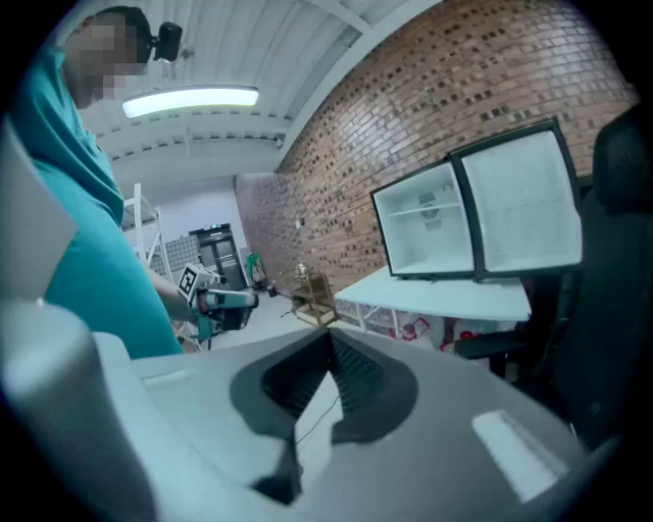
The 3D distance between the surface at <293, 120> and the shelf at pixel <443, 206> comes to 2.21 meters.
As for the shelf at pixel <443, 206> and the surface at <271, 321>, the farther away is the surface at <271, 321>.
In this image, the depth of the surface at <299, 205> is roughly 1.96 meters.
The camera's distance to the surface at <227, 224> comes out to 5.25 meters.
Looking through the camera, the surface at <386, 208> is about 0.73 meters away.
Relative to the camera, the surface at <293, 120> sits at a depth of 1.70 meters.
